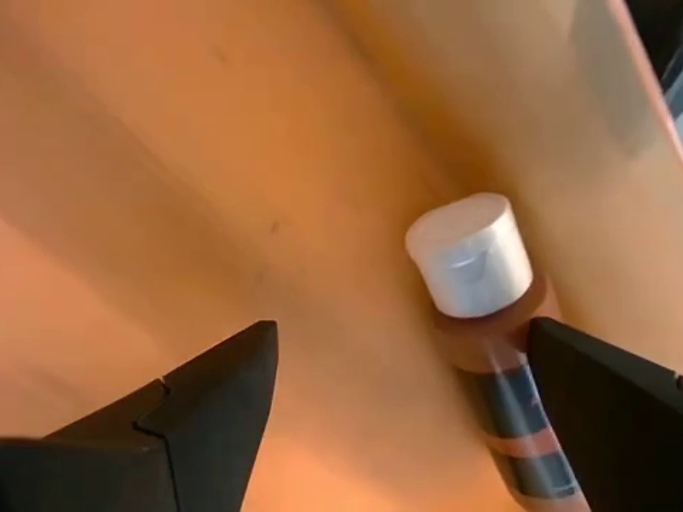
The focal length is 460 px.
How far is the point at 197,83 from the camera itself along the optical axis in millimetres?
103

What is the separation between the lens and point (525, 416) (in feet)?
0.369

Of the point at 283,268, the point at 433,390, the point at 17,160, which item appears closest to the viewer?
the point at 17,160

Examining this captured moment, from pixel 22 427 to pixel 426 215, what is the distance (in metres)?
0.109

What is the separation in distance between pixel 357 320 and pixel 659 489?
3.14 inches

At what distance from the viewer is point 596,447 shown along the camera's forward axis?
0.256 ft

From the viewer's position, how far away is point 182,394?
0.228ft

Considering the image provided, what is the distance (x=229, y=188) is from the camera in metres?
0.111

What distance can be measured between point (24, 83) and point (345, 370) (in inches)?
3.95

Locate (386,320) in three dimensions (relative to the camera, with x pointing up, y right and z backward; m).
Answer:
(-0.019, 0.013, -0.133)

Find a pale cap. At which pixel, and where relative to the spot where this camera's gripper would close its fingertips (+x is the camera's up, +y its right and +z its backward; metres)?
(475, 265), offset (0.016, 0.014, 0.003)

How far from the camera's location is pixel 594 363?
0.256 feet

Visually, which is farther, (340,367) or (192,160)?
(340,367)

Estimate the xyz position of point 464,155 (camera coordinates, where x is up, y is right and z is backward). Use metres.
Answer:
(0.025, 0.031, -0.116)

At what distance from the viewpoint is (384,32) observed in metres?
0.105

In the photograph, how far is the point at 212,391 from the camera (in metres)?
0.072

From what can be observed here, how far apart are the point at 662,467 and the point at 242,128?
102mm

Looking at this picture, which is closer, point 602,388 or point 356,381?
point 602,388
